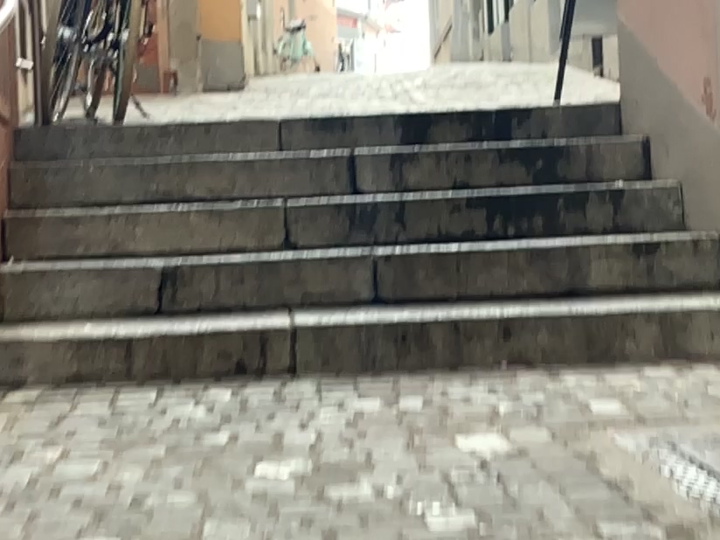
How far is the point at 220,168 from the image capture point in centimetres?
471

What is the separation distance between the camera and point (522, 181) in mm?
4678

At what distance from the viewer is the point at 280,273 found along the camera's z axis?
4.16 m

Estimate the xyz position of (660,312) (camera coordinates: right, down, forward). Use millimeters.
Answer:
(791, 109, 3788)

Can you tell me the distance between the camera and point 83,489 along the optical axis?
8.07 feet

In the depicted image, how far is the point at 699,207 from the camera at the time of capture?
423cm

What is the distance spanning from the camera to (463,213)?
14.9 ft

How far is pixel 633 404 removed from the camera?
3.16 meters

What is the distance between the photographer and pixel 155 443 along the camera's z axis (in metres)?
2.86

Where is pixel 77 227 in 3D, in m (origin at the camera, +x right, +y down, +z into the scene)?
(-0.90, -0.13, 4.39)

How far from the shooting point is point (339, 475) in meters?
2.53

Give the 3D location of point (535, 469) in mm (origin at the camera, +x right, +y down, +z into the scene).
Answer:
(310, 353, 2551)
